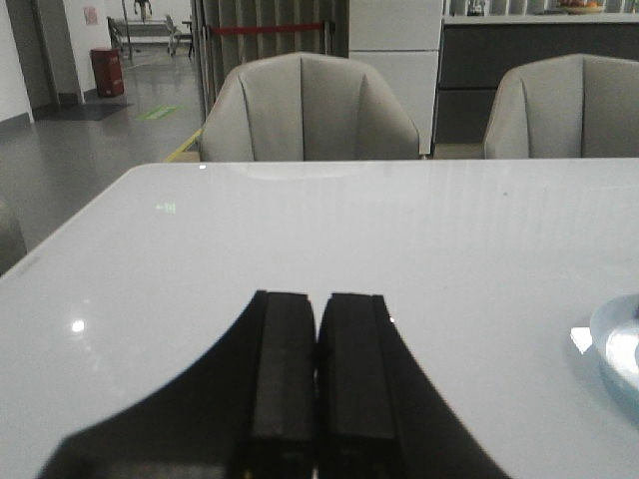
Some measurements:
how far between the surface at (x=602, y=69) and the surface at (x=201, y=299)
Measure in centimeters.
~100.5 cm

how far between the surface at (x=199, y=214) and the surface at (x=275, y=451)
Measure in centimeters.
~63.9 cm

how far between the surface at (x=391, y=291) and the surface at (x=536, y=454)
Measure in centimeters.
~20.5 cm

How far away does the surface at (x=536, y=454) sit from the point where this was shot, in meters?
About 0.312 m from the camera.

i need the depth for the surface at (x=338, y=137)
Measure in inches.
I'd say 45.5 in.

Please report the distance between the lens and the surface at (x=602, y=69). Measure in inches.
Close to 41.7 in.

